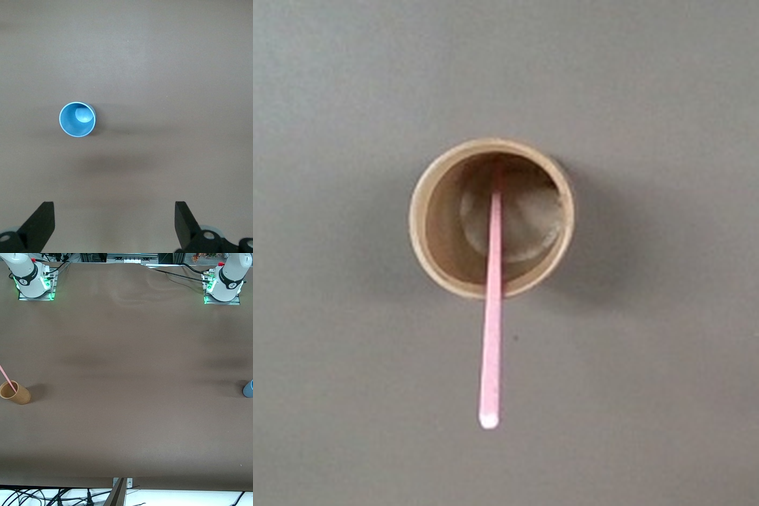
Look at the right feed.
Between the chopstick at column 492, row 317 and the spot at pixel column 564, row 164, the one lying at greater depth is the spot at pixel column 564, row 164.
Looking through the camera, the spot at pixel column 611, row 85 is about 53 cm away.
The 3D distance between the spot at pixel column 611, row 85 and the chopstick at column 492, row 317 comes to 20 cm.
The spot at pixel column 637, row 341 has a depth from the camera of 54 cm.
